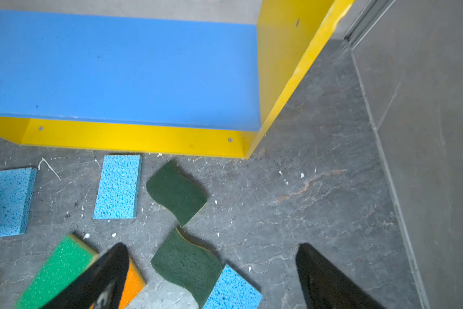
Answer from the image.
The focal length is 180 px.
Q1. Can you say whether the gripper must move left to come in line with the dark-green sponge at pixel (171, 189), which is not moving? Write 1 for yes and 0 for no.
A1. 1

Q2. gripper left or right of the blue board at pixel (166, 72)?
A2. right

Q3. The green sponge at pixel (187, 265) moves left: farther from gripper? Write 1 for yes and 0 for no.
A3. 1

